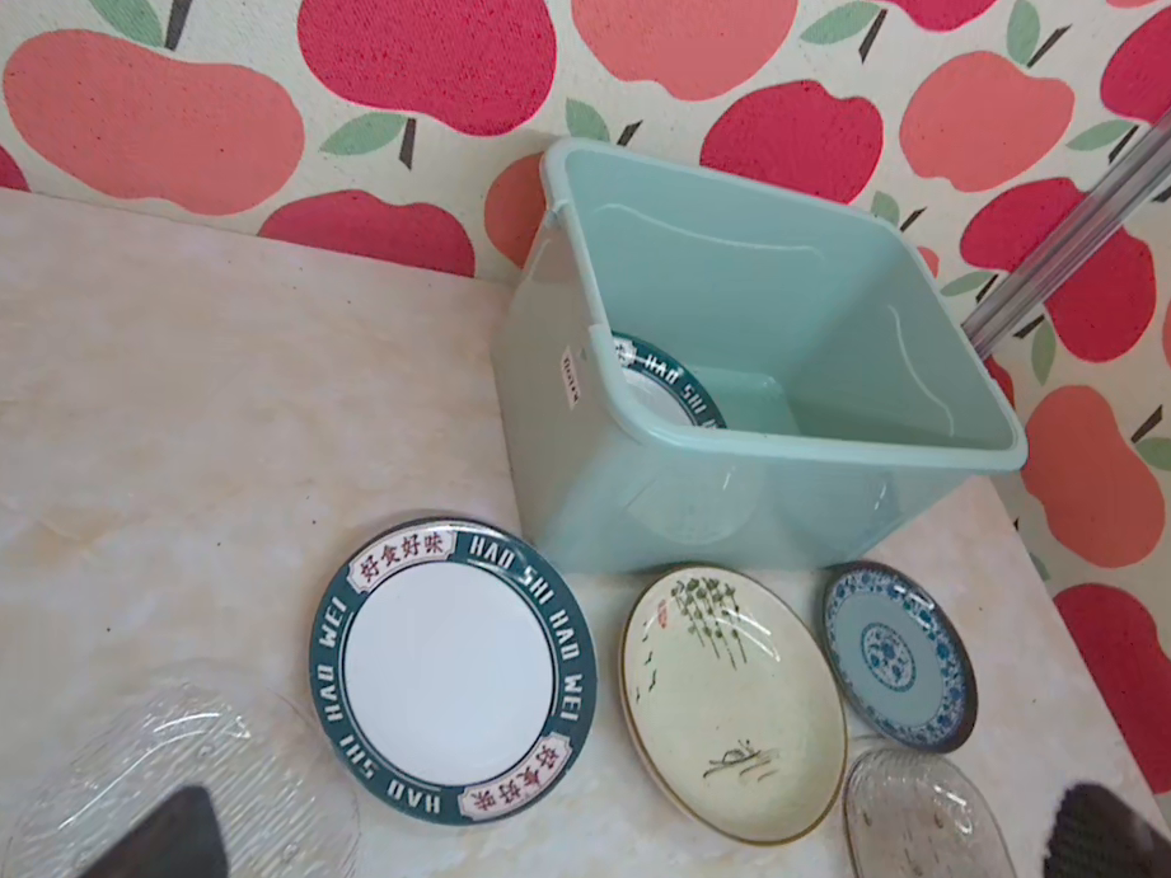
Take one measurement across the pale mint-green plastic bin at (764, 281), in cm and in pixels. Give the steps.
Real size ≈ 29.7 cm
Edges: (720, 563), (810, 197)
Apparent size = √((810 − 720)² + (563 − 197)²) = 377 px
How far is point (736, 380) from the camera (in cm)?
83.9
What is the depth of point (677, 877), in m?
0.519
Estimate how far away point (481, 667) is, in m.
0.540
